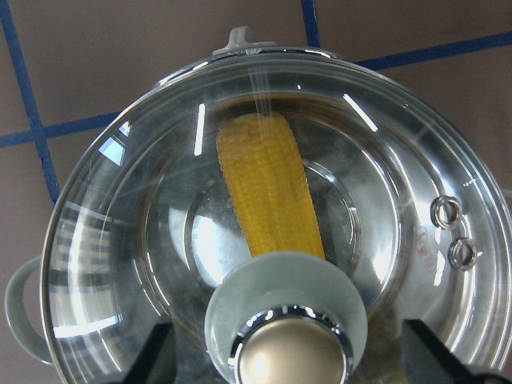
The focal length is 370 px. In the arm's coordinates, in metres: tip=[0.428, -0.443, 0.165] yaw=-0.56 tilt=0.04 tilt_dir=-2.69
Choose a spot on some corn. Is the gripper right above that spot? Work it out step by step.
Corn: pixel (260, 160)
Spot straight below the gripper: (285, 328)
Gap right in the image: about -0.011 m
Gap up in the image: about 0.070 m
Image right, in the arm's axes = (cos(yaw), sin(yaw)) = (cos(-0.56), sin(-0.56)) = (0.847, -0.531)
Image up, in the arm's axes = (-sin(yaw), cos(yaw)) = (0.531, 0.847)
Move = gap right * image right + gap up * image up = -0.011 * (0.847, -0.531) + 0.070 * (0.531, 0.847) = (0.028, 0.065) m
New position = tip + move = (0.428, -0.443) + (0.028, 0.065) = (0.456, -0.378) m
Length of the move = sqrt(0.028^2 + 0.065^2) = 0.071 m
Lined up (within 0.02 m)? 0.071 >= 0.02, so no
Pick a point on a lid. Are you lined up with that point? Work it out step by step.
Lid: pixel (145, 239)
Spot straight below the gripper: (285, 328)
Gap right in the image: about -0.089 m
Gap up in the image: about 0.017 m
Image right, in the arm's axes = (cos(yaw), sin(yaw)) = (cos(-0.56), sin(-0.56)) = (0.847, -0.531)
Image up, in the arm's axes = (-sin(yaw), cos(yaw)) = (0.531, 0.847)
Move = gap right * image right + gap up * image up = -0.089 * (0.847, -0.531) + 0.017 * (0.531, 0.847) = (-0.066, 0.062) m
New position = tip + move = (0.428, -0.443) + (-0.066, 0.062) = (0.362, -0.381) m
Length of the move = sqrt((-0.066)^2 + 0.062^2) = 0.091 m
Lined up (within 0.02 m)? 0.091 >= 0.02, so no
